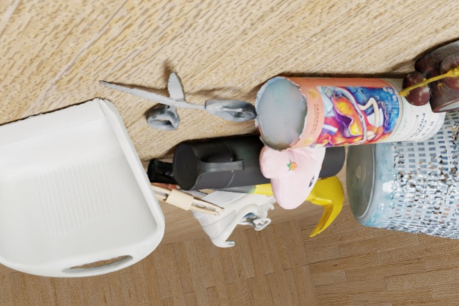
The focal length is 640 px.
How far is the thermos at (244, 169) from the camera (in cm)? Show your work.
Opposite edges: (172, 168), (345, 150)
Real size across the view: about 22.6 cm
Apparent size = sqrt((345 - 172)^2 + (168 - 150)^2) = 174 px
Distance from the camera = focal length * real size / apparent size = 640 * 22.6 / 174 = 83.1 cm
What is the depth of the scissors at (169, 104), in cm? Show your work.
Opposite edges: (101, 81), (255, 117)
Real size across the view: about 13.8 cm
Apparent size = sqrt((255 - 101)^2 + (117 - 81)^2) = 158 px
Distance from the camera = focal length * real size / apparent size = 640 * 13.8 / 158 = 55.9 cm
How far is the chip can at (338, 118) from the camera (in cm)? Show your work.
Opposite edges: (256, 113), (445, 113)
Real size across the view: about 19.0 cm
Apparent size = 445 - 256 = 189 px
Distance from the camera = focal length * real size / apparent size = 640 * 19.0 / 189 = 64.3 cm
